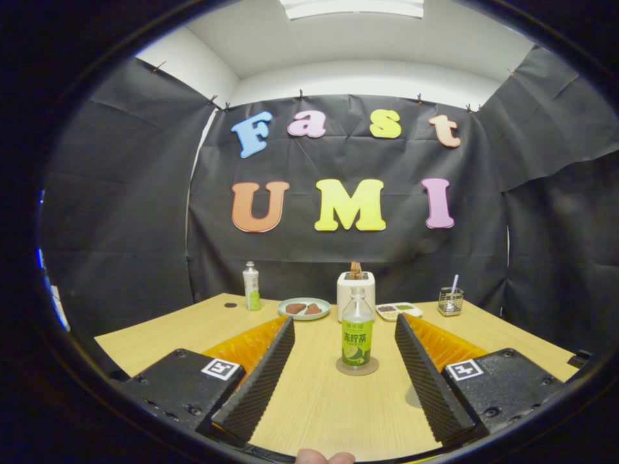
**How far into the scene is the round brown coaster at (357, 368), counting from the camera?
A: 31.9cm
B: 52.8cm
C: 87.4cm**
A: 31.9cm

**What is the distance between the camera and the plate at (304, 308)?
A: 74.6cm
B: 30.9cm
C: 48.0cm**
A: 74.6cm

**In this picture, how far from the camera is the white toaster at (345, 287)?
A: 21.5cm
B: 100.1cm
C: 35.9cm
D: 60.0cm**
D: 60.0cm

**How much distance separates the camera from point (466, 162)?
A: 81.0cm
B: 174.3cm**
A: 81.0cm

